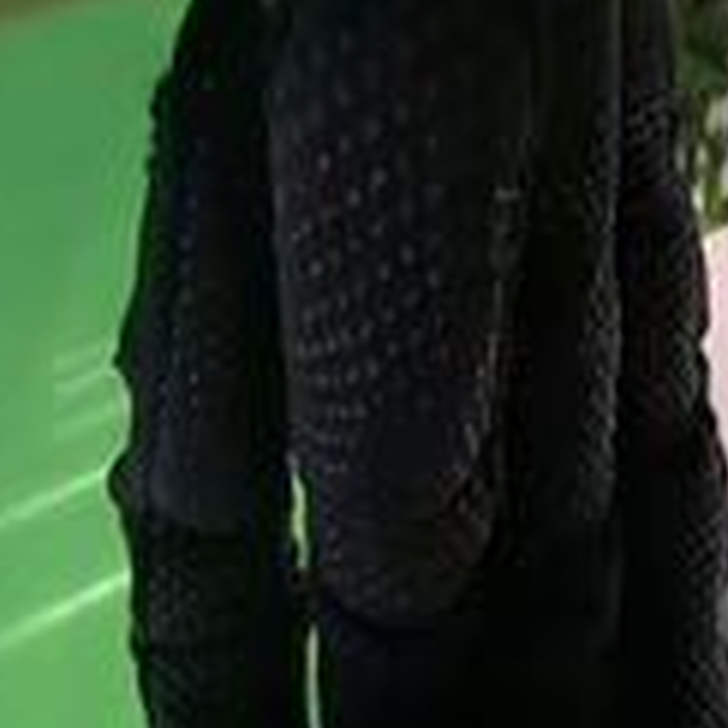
The camera is separated from the surface at [20, 277] by 1.157 m.
The camera sees the surface at [98, 683] at a depth of 1.273 m.
The distance between the camera and the surface at [14, 725] comes out to 1.250 m.
Seen from the camera, the surface at [50, 325] lies at a depth of 1.180 m.
The surface at [50, 701] sits 1.259 m from the camera.
